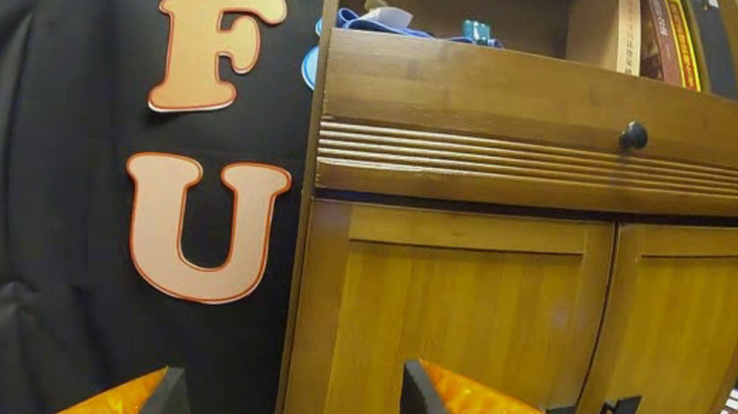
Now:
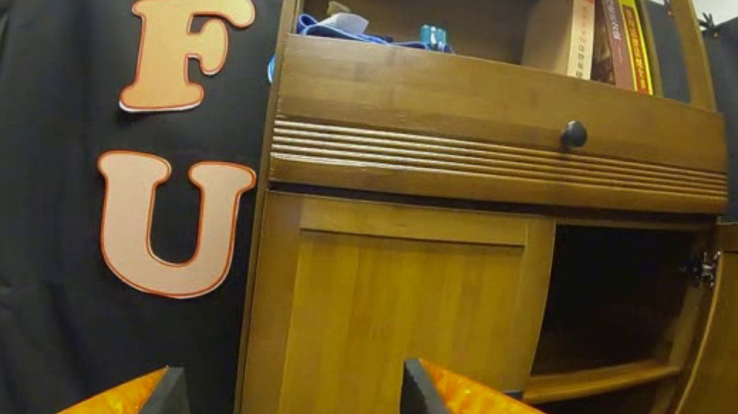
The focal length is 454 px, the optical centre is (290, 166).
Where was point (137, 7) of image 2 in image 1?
[165, 5]
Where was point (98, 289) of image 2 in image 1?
[128, 294]
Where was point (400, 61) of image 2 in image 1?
[453, 58]
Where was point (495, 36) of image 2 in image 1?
[537, 32]
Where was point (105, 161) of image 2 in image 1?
[135, 163]
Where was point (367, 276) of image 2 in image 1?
[420, 289]
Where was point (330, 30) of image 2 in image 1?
[374, 25]
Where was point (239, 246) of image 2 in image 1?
[276, 252]
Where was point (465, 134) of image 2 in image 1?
[521, 135]
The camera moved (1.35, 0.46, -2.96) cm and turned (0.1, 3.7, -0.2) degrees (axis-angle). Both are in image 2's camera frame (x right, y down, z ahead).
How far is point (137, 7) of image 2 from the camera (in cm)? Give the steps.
Match in image 1: (165, 5)
Lens distortion: too large to triangulate
Estimated depth ≈ 93.4 cm
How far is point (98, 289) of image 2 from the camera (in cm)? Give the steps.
Match in image 1: (128, 294)
Lens distortion: too large to triangulate
Estimated depth ≈ 89.2 cm
